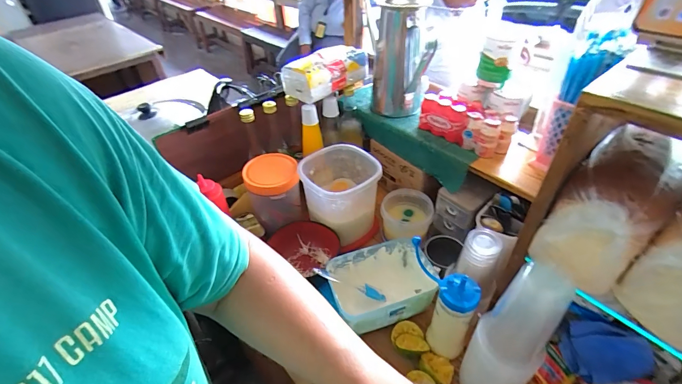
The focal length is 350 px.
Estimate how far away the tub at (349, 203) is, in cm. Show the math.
Endpoints: (342, 143), (342, 247)
Actual span ≈ 24.6 cm
Apparent span = 247 − 143 = 104 px
Distance from the camera = focal length × actual span ÷ apparent span = 350 × 24.6 ÷ 104 = 82.8 cm
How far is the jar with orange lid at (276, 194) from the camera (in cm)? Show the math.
Endpoints: (270, 153), (270, 235)
Actual span ≈ 19.5 cm
Apparent span = 235 − 153 = 82 px
Distance from the camera = focal length × actual span ÷ apparent span = 350 × 19.5 ÷ 82 = 83.2 cm
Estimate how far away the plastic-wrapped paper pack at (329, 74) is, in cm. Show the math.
Endpoints: (283, 90), (367, 55)
Actual span ≈ 22.2 cm
Apparent span = √((367 − 283)² + (90 − 55)²) = 91 px
Distance from the camera = focal length × actual span ÷ apparent span = 350 × 22.2 ÷ 91 = 85.4 cm
